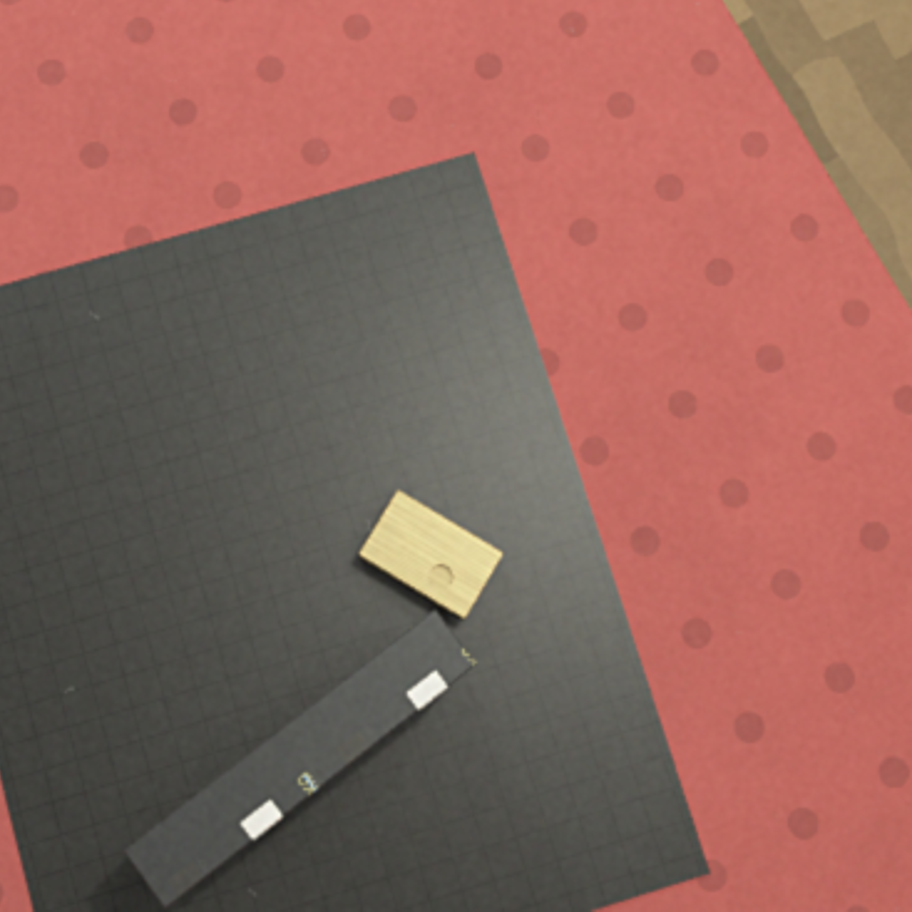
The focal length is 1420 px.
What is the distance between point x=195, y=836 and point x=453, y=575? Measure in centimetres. 18.6 cm.
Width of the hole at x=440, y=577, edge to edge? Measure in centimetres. 1.3 cm.
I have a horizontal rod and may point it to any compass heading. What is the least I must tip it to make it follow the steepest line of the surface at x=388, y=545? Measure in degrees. 0 deg.
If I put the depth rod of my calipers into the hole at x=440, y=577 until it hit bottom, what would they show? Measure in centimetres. 0.4 cm.
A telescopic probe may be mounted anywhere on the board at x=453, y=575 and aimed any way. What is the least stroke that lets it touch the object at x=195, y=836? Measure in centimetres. 0.9 cm.
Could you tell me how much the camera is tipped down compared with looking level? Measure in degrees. 80 deg.
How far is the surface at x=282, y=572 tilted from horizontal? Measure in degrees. 0 deg.
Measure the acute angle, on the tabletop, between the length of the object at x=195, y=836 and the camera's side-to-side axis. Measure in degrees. 38 deg.
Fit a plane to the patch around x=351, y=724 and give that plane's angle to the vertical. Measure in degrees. 90 deg.
